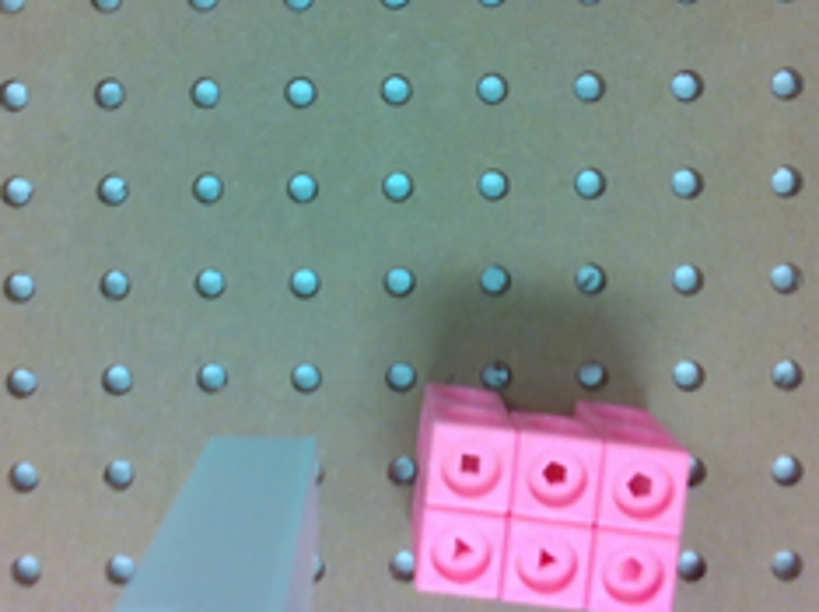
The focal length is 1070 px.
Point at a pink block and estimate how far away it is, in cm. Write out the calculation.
Position in the image: (547, 557)
Endpoints: (505, 559), (588, 568)
Size in the image = √((588 - 505)² + (568 - 559)²) = 83 px
Actual size ≈ 1.9 cm
Distance from the camera = focal length × actual size / size in the image = 1070 × 1.9 / 83 = 24.5 cm
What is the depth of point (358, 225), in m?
0.28
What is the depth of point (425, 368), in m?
0.28
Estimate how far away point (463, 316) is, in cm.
28.4
